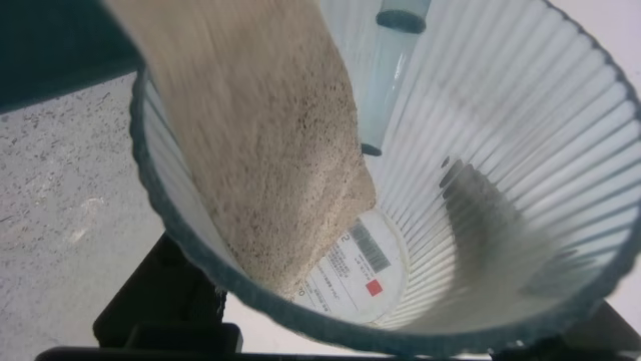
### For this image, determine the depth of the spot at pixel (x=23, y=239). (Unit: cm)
Approximately 23.6 centimeters.

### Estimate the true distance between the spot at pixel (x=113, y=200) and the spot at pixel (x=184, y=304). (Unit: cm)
Approximately 30.6 centimeters.

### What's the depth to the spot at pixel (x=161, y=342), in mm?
Approximately 62 millimeters.

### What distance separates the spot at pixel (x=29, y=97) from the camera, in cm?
Approximately 7.2 centimeters.

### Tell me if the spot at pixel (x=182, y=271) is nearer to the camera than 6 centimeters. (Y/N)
N.

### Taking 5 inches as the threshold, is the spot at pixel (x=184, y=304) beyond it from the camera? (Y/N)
N.

